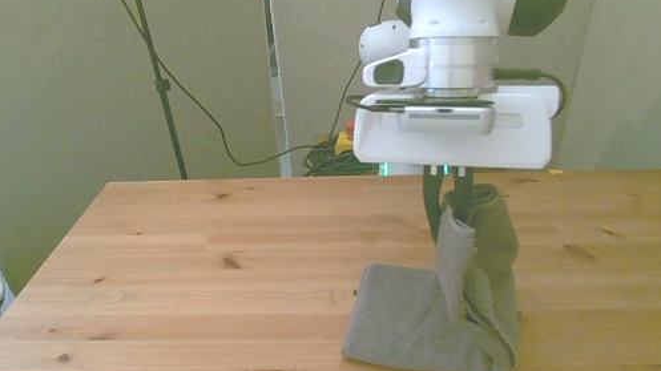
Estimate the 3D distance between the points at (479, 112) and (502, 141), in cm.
3.7
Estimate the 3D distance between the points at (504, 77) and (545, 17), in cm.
10.0
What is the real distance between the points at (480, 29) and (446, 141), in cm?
11.1
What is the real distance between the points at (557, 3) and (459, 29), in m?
0.15
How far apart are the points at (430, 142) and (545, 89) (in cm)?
12.0
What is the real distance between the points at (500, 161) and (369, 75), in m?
0.16
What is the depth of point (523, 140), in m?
0.51
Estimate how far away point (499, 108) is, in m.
0.50
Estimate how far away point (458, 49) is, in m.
0.47
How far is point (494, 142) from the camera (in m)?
0.51
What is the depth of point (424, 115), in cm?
52.7
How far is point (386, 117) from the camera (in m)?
0.54
